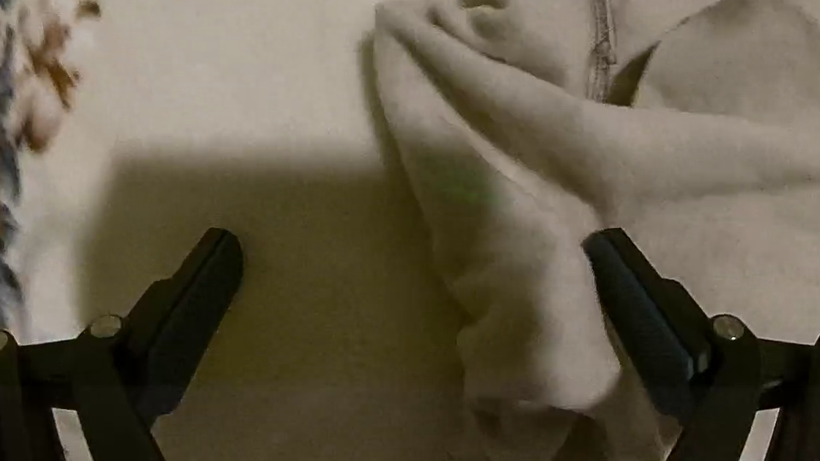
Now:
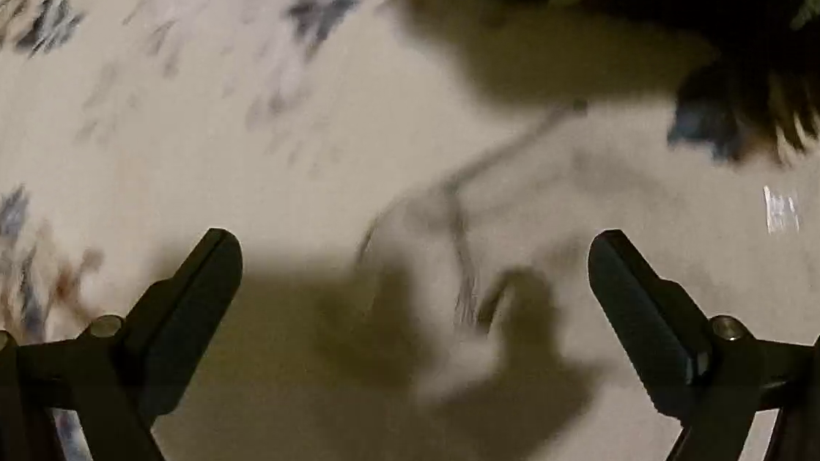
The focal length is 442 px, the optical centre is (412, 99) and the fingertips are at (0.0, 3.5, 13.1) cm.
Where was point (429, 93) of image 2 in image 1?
out of view
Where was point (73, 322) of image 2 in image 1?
[46, 90]
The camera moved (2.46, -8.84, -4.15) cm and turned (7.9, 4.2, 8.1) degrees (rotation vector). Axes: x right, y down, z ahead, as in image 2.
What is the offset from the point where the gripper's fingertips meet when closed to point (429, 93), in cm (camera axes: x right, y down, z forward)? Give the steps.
In image 1: out of view, so can't triangulate
Estimated depth ≈ 20.9 cm
Right of the camera = (x - centre x) × depth / focal length = (429 - 412) × 20.9 / 442 = 0.8 cm
Down from the camera = (y - centre y) × depth / focal length = (93 - 99) × 20.9 / 442 = -0.3 cm
From the fingertips = (right, down, depth) - fingertips = (0.8, -0.3, 20.9) - (0.0, 3.5, 13.1) = (0.8, -3.8, 7.8) cm
Is that point where the fingertips would close? no
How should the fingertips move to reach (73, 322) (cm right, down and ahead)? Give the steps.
In image 1: (46, 90)
Lens distortion: too large to triangulate
Estimated depth ≈ 16.1 cm
Right of the camera ≈ -18.0 cm
Down from the camera ≈ 11.9 cm
From the fingertips = (right, down, depth) - fingertips = (-18.0, 11.9, 16.1) - (0.0, 3.5, 13.1) = (-18.0, 8.4, 3.0) cm
Is that point where the fingertips would close? no
